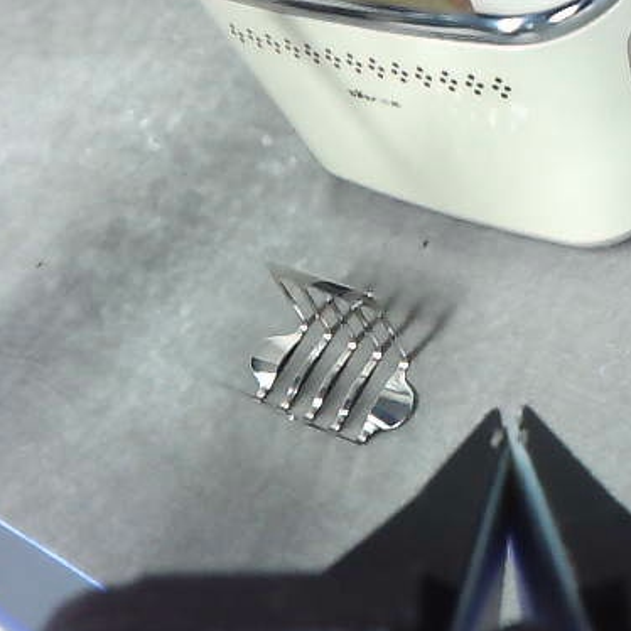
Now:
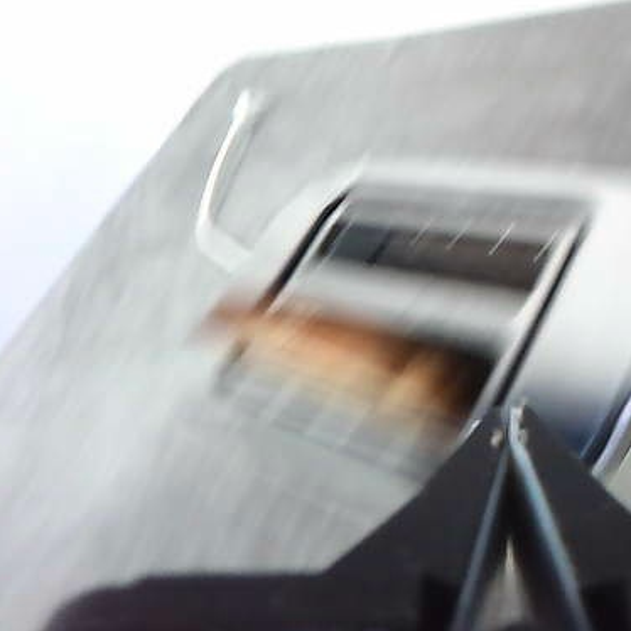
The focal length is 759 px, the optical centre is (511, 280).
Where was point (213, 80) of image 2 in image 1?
out of view
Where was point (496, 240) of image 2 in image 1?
out of view
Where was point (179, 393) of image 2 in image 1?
[80, 95]
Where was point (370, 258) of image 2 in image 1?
out of view
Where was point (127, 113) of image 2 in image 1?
out of view
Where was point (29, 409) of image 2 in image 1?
out of view
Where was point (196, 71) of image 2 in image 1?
out of view
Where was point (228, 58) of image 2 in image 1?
out of view
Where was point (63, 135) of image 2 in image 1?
out of view
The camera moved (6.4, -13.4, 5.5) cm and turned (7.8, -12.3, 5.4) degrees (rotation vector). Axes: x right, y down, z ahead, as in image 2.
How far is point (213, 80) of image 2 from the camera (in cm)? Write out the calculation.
Same point in image 1: out of view, so can't triangulate
Estimated depth ≈ 103.1 cm
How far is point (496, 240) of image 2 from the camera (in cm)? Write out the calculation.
Same point in image 1: out of view, so can't triangulate
Estimated depth ≈ 31.2 cm
